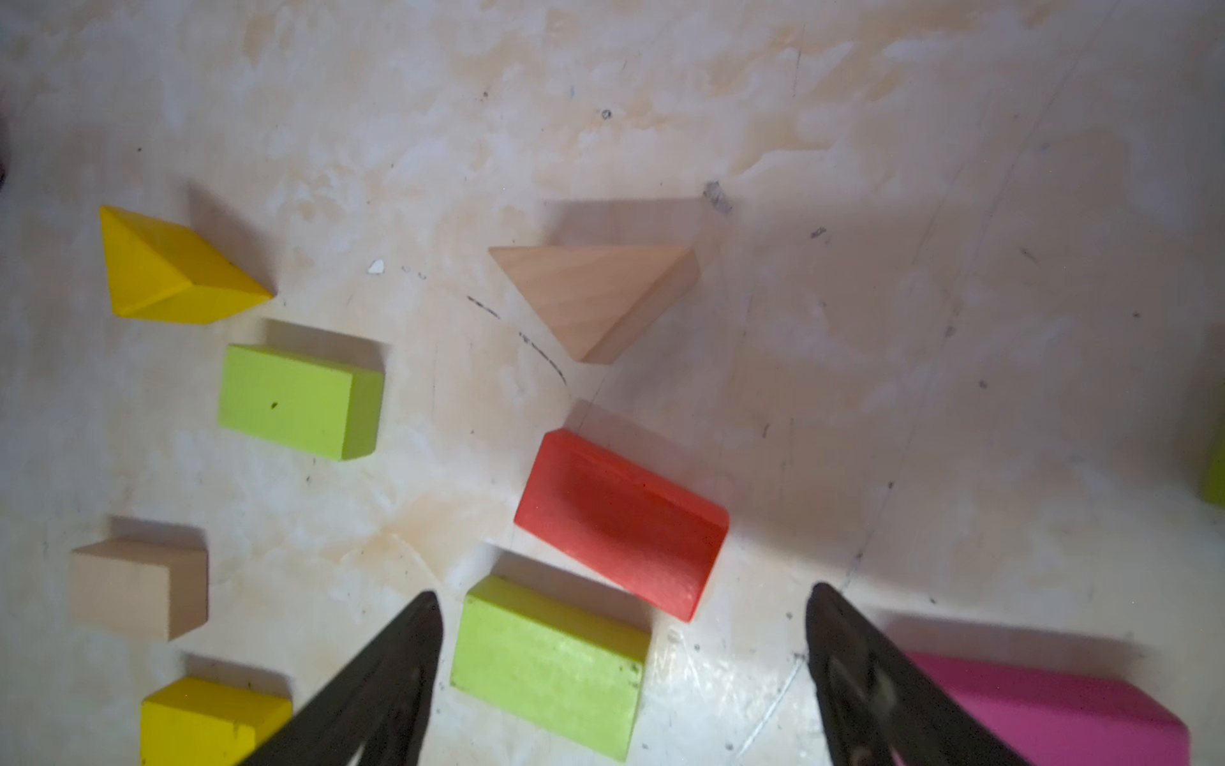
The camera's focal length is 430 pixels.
To sit at the horizontal centre of the frame, the magenta block at (1065,719) should move left.
Horizontally in the image, the lime brick at (555,663) is, relative to the magenta block at (1065,719), to the left.
